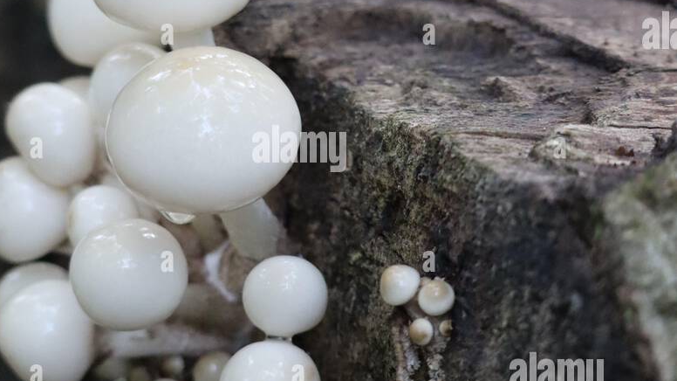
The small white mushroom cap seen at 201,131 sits 26 cm from the camera.
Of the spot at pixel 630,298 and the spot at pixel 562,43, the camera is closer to the spot at pixel 630,298.
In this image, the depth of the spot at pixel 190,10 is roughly 28 cm.
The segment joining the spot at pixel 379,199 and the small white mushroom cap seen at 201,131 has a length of 5 cm.
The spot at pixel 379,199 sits 30 cm from the camera.
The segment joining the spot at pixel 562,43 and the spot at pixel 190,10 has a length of 8 cm.
